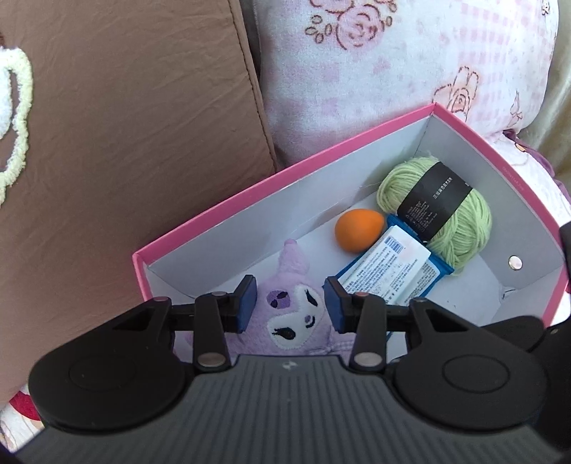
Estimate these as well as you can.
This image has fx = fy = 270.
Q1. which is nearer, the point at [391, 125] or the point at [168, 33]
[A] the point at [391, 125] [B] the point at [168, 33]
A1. B

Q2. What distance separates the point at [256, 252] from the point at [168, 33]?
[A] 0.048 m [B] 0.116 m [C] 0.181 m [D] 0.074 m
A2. C

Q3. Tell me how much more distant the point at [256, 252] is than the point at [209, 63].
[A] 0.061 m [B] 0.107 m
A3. B

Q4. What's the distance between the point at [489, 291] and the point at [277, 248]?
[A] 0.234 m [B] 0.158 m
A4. A

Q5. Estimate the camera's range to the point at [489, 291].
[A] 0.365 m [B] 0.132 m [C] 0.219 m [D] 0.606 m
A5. C

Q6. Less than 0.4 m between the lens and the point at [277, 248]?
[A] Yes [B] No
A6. A

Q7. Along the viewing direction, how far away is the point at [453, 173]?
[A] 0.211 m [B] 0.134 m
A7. A

